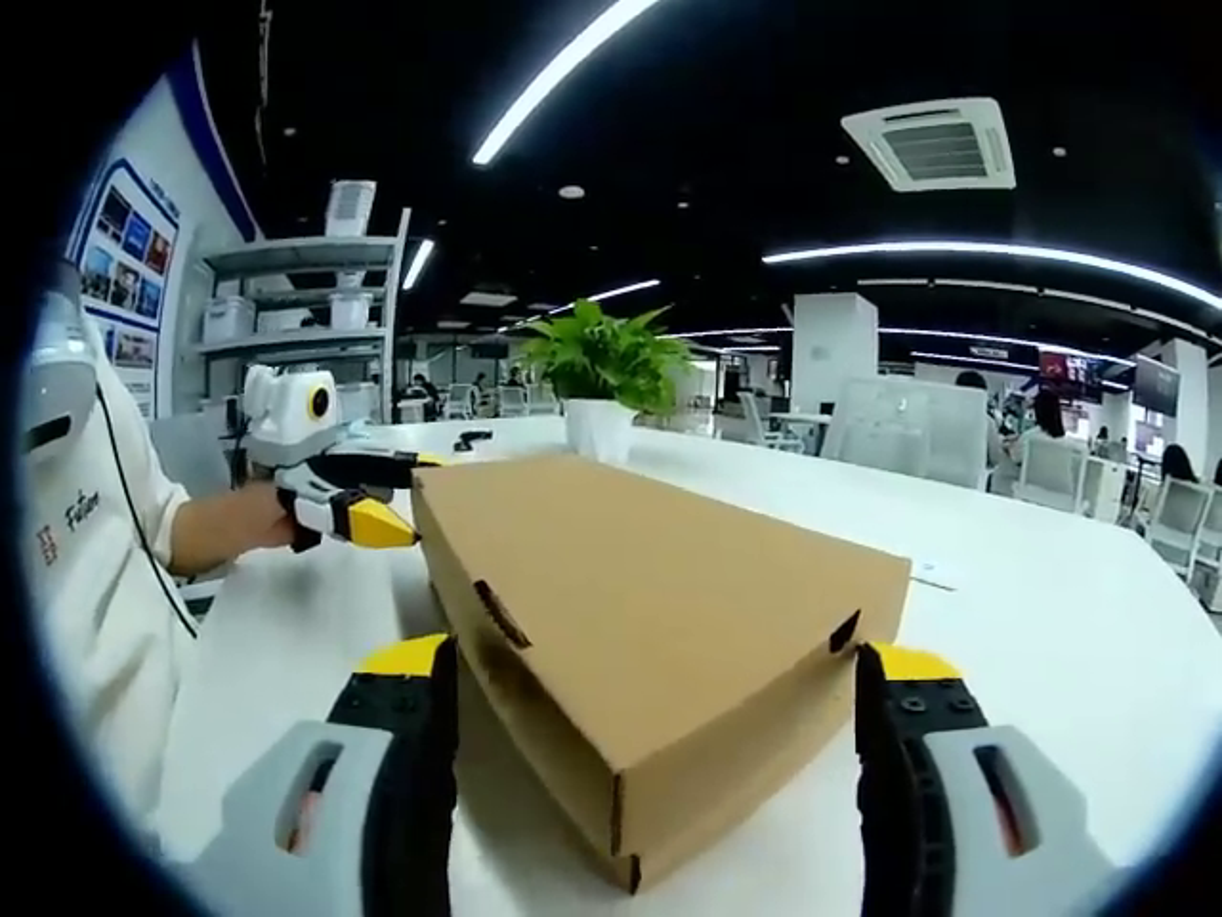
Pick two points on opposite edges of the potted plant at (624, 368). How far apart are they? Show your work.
True size ≈ 26.6 cm
Edge pixels: (564, 399), (679, 340)
Size in pixels = √((679 - 564)² + (399 - 340)²) = 129 px
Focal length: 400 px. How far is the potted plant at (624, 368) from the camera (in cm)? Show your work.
Depth = focal length · true size / size in pixels = 400 · 26.6 / 129 = 82.5 cm
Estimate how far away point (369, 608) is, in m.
0.237
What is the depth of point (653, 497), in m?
0.228
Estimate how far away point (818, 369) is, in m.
4.837
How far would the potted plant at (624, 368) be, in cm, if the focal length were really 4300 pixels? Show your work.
Depth = focal length · true size / size in pixels = 4300 · 26.6 / 129 = 886.7 cm
